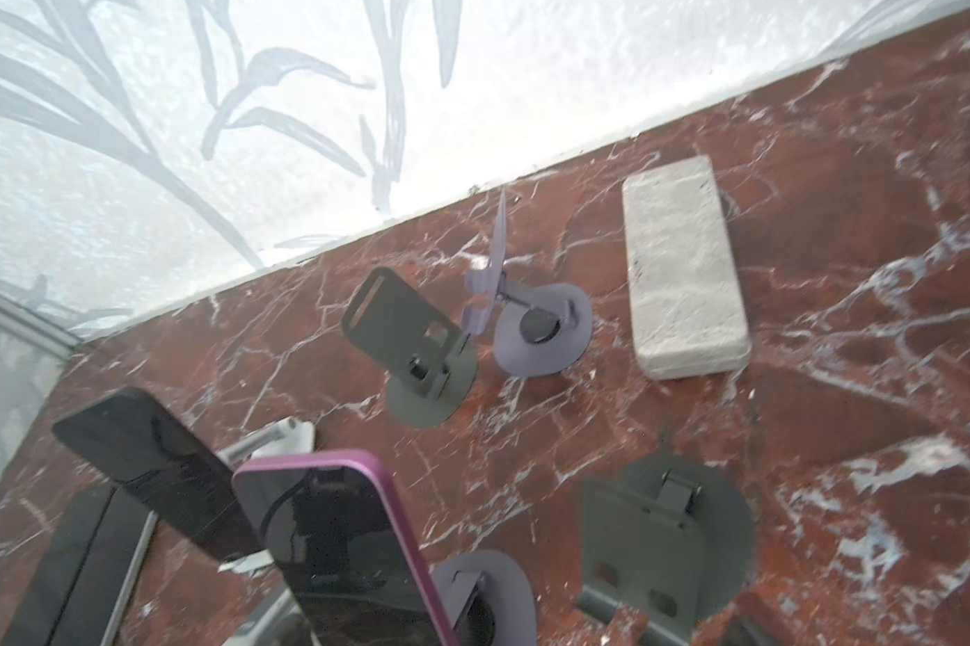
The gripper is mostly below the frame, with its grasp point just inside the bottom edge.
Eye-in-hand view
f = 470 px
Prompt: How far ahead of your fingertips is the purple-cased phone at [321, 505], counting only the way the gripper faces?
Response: About 7.3 centimeters.

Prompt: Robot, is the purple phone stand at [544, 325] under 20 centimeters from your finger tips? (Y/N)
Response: N

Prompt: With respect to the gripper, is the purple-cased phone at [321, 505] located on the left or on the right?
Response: Left.

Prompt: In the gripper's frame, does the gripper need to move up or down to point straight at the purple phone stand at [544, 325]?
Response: Down.

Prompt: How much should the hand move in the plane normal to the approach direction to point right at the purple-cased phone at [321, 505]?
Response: Left 7.3 centimeters, then down 3.4 centimeters.

